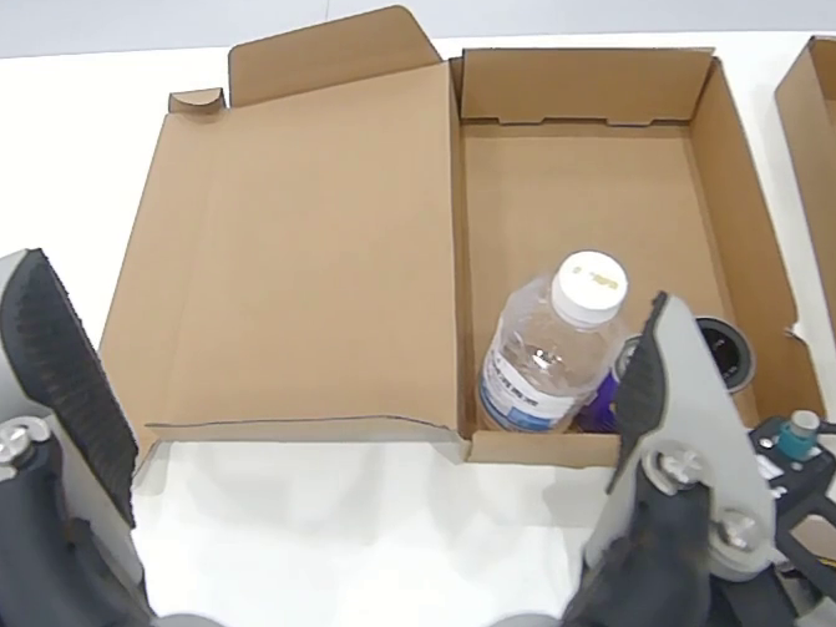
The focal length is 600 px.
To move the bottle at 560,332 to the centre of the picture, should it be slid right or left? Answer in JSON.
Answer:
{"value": "left"}
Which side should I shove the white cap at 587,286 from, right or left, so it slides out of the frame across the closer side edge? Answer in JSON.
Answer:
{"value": "left"}
